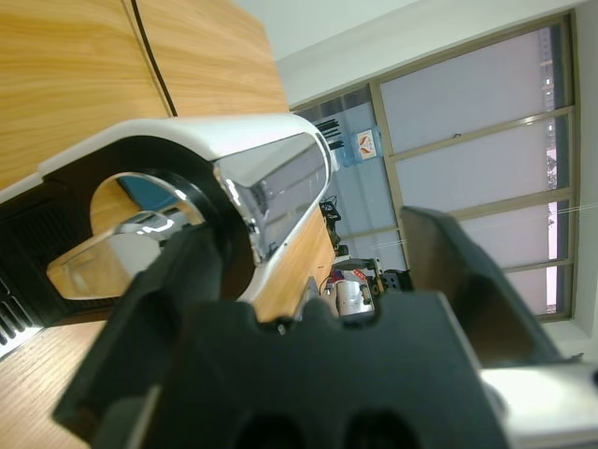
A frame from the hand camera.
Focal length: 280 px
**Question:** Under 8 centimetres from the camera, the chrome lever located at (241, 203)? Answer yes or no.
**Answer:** no

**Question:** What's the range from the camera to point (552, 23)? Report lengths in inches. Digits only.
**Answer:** 71.5

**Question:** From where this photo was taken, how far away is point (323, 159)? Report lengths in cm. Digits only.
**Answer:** 24.8

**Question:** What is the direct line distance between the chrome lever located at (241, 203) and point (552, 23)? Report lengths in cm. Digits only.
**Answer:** 285.4

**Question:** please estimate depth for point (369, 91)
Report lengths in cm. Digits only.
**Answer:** 220.5

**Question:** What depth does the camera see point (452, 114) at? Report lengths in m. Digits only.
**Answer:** 2.166

